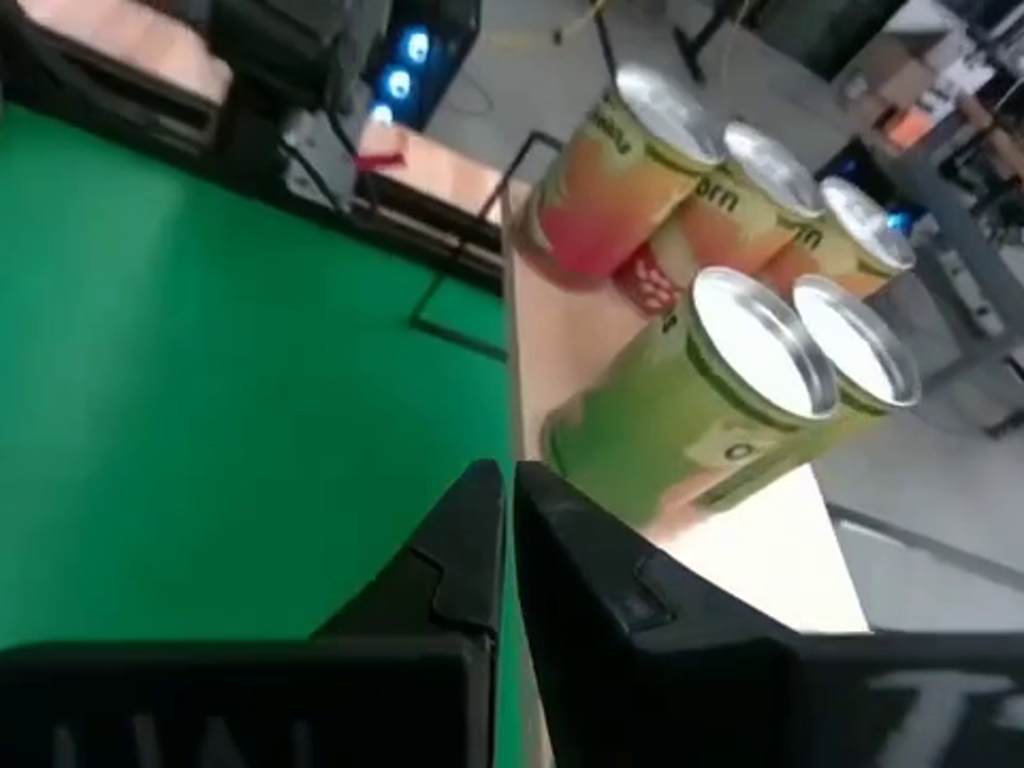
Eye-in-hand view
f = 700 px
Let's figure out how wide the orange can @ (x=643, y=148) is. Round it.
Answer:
6 cm
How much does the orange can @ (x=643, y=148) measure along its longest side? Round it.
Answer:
12 cm
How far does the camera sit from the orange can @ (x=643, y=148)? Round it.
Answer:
32 cm
